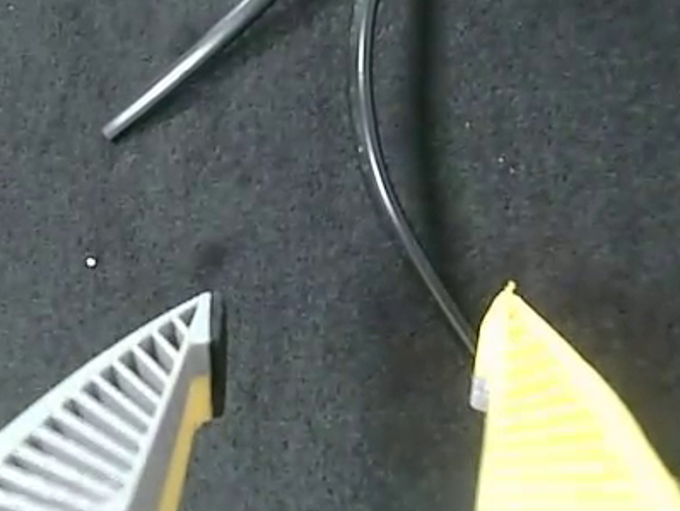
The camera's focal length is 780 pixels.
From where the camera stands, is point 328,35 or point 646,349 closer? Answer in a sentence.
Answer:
Between point 328,35 and point 646,349, the one that comes first in depth is point 646,349.
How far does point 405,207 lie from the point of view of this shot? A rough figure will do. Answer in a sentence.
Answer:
In this image, the depth of point 405,207 is roughly 15 cm.
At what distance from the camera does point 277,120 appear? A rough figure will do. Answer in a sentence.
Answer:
In this image, the depth of point 277,120 is roughly 16 cm.
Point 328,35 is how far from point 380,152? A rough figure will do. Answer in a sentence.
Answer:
The straight-line distance between point 380,152 and point 328,35 is 3 cm.
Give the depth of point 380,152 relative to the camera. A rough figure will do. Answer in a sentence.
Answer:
The distance between the lens and point 380,152 is 16 cm.
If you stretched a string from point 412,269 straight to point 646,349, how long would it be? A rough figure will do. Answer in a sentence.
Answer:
Taking depth into account, point 412,269 and point 646,349 are 4 cm apart.
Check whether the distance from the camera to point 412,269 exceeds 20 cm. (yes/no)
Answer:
No.
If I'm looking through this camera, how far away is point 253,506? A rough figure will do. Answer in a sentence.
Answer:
The distance from the camera to point 253,506 is 15 cm.
